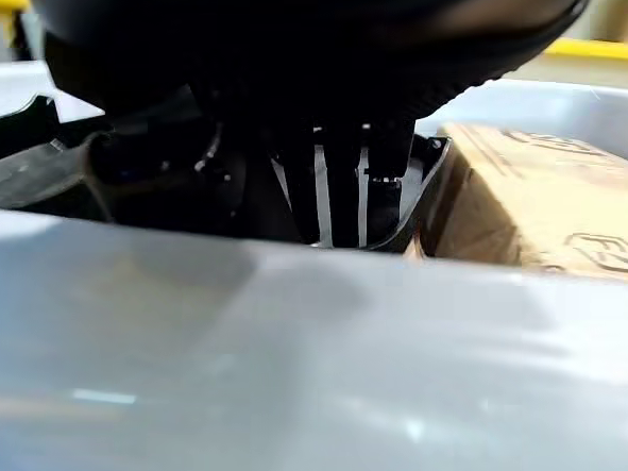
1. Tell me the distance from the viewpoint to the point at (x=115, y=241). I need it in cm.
5.1
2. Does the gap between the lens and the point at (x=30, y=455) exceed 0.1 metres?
No.
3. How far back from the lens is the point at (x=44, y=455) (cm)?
6.0
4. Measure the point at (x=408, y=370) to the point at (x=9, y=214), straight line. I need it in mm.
85
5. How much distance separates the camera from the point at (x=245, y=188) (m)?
0.064
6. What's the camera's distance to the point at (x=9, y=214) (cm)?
6.7
